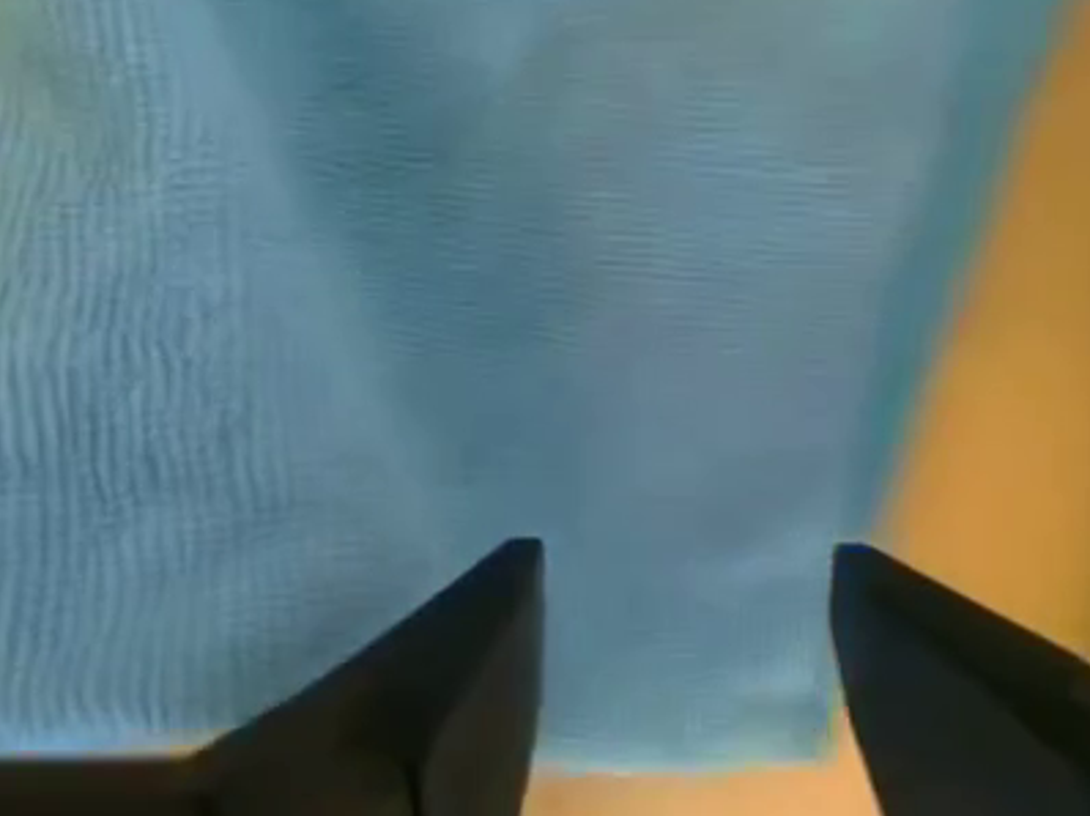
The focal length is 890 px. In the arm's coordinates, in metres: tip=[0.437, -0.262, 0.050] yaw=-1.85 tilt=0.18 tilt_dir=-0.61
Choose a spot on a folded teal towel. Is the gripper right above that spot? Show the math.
Folded teal towel: at (472, 319)
Spot straight below the gripper: (655, 515)
Offset right in the picture ≈ -0.030 m
Offset up in the picture ≈ 0.033 m
Picture right, in the arm's axes = (cos(yaw), sin(yaw)) = (cos(-1.85), sin(-1.85)) = (-0.276, -0.961)
Picture up, in the arm's axes = (-sin(yaw), cos(yaw)) = (0.961, -0.276)
Move = offset right × picture right + offset up × picture up = -0.030 × (-0.276, -0.961) + 0.033 × (0.961, -0.276) = (0.040, 0.020) m
Target = tip + move = (0.437, -0.262) + (0.040, 0.020) = (0.477, -0.242) m
Distance to move = √(0.040² + 0.020²) = 0.045 m
Lined up (within 0.02 m)? 0.045 ≥ 0.02, so no
